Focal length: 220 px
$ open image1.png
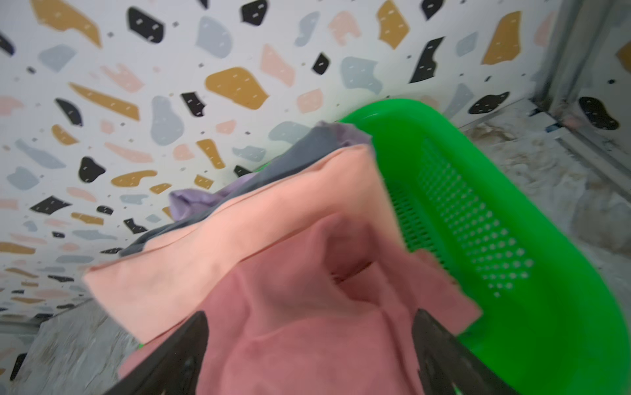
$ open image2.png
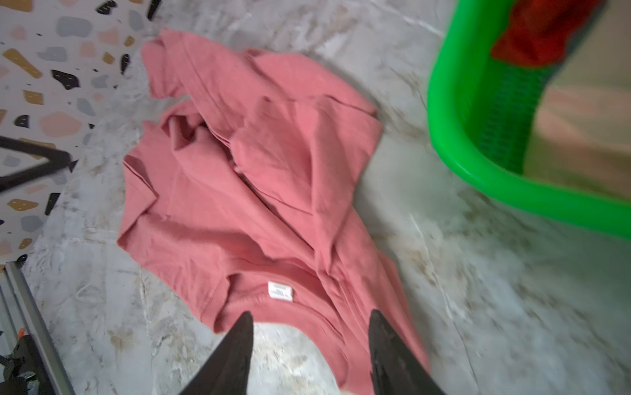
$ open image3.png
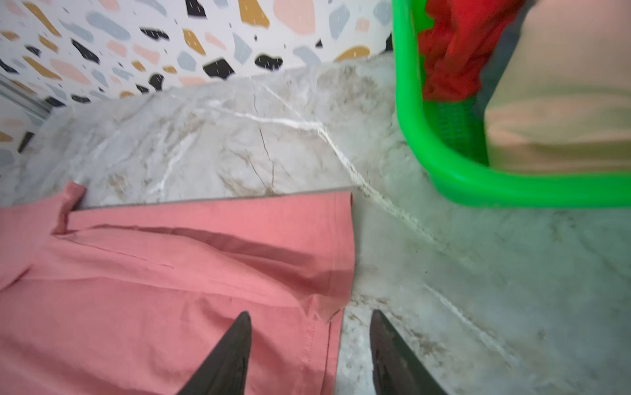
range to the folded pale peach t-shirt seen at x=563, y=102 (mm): 138
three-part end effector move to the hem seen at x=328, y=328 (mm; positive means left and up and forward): (-16, -92, 59)
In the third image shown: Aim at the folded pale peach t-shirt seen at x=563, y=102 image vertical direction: up
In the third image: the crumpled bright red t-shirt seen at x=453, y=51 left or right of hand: right
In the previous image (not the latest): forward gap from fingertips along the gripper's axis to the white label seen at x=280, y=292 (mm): 96
